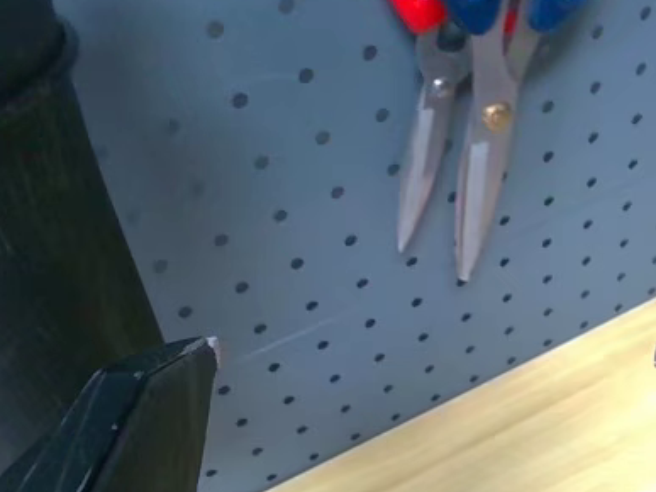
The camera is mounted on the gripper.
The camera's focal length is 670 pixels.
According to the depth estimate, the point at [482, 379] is 14.2 in from the camera.
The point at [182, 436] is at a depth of 3.5 in.
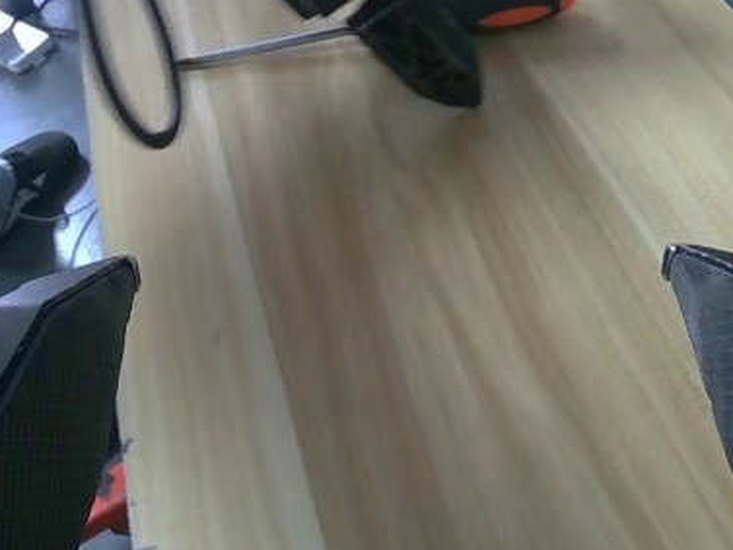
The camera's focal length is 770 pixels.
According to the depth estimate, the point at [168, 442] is 9.6 in from the camera.
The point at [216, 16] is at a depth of 14.4 in.
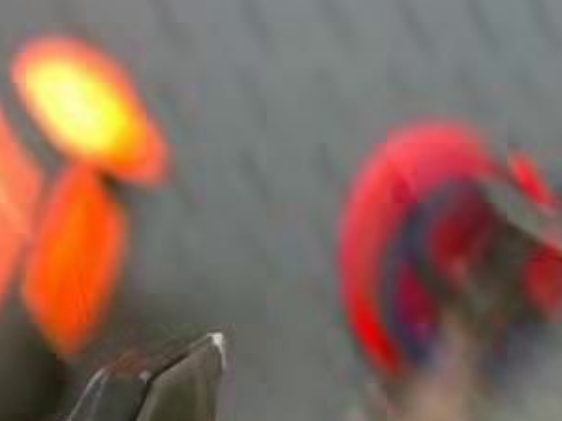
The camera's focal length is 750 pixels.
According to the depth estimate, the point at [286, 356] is 10.4 in from the camera.
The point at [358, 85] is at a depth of 9.2 in.
